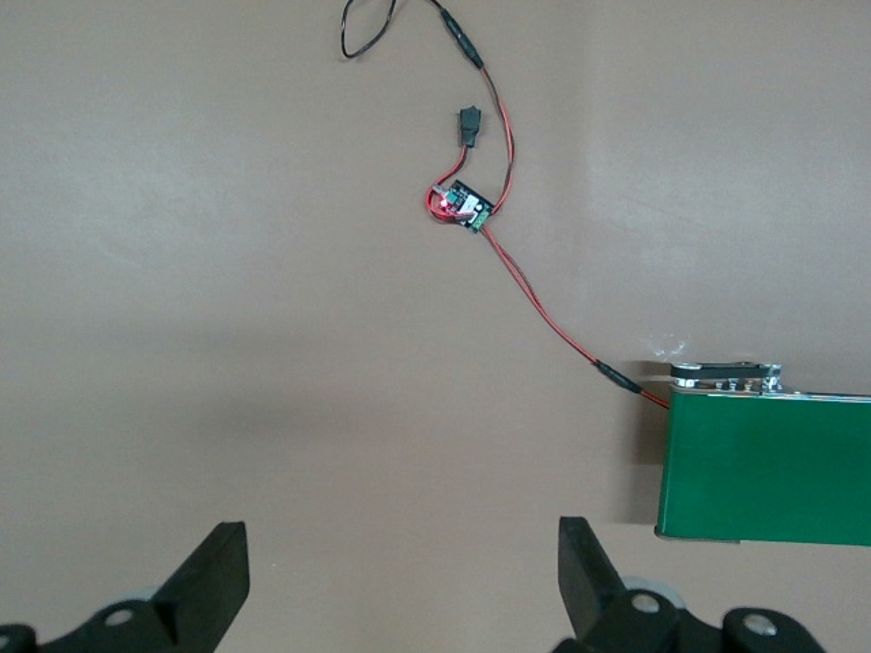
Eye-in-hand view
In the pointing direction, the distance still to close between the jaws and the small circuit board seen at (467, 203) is 395 mm.
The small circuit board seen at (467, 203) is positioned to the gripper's right.
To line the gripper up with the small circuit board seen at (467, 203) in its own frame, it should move 38 mm right and 161 mm up.
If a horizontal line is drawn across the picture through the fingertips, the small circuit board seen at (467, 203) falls above it.
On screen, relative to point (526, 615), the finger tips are higher.
